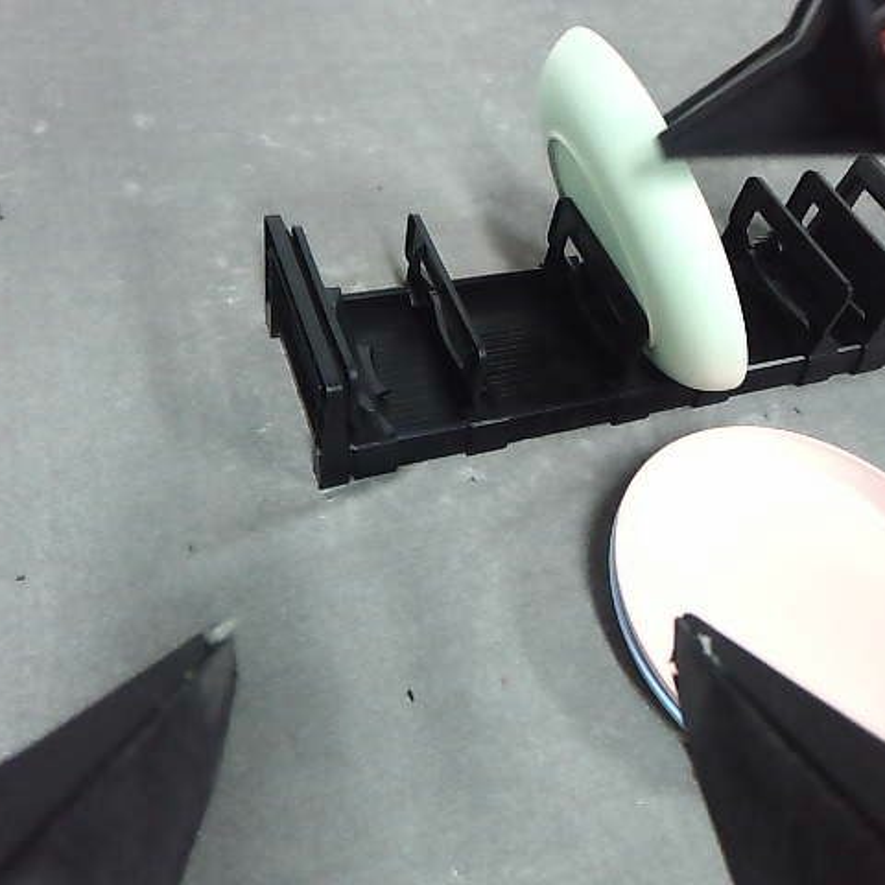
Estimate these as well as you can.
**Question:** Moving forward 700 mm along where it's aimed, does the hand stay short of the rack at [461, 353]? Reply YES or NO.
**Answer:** NO

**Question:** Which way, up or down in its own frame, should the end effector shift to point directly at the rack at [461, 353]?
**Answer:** In the tool frame, the vertical direction toward the rack at [461, 353] is down.

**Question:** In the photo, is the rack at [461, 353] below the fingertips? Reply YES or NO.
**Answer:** NO.

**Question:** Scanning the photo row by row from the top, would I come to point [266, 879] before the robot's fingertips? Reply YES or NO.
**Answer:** NO.

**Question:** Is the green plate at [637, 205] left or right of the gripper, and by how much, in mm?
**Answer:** The left/right displacement of the green plate at [637, 205] relative to the tool tip is 74 mm to the right.

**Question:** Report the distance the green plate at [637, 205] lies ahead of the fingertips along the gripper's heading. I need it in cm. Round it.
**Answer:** Looking down the gripper's axis, the fingertips are behind the green plate at [637, 205] by 26 cm.

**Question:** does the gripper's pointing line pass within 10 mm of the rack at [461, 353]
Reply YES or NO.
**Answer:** NO

